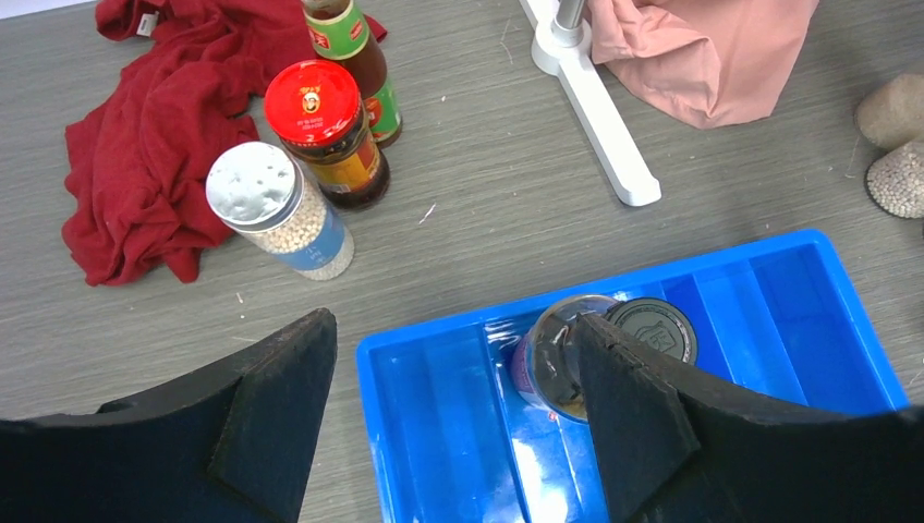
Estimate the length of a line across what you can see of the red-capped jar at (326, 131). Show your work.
Actual size ≈ 13.2 cm
Edges: (293, 65), (364, 207)
Size in pixels = sqrt((364 - 293)^2 + (207 - 65)^2) = 159 px
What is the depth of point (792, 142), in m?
0.445
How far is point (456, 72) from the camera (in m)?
0.478
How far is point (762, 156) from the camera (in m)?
0.442
